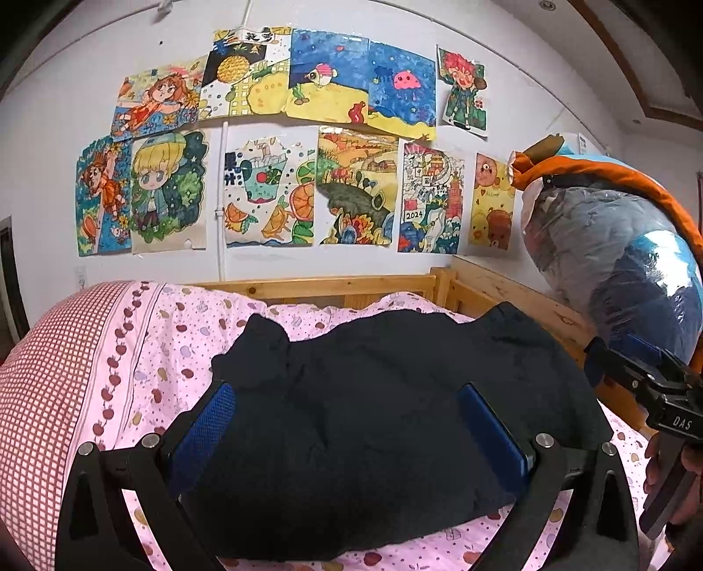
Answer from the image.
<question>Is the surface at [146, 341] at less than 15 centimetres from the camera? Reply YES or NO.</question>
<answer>NO</answer>
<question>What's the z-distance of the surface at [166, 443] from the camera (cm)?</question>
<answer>6.1</answer>
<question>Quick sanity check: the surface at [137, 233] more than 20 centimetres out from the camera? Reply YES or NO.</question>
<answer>YES</answer>
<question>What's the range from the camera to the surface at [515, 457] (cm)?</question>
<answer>6.0</answer>
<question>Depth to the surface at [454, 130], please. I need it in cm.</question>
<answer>75.5</answer>
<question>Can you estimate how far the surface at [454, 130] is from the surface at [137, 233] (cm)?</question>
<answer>108.8</answer>
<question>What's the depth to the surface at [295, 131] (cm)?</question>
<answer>64.2</answer>
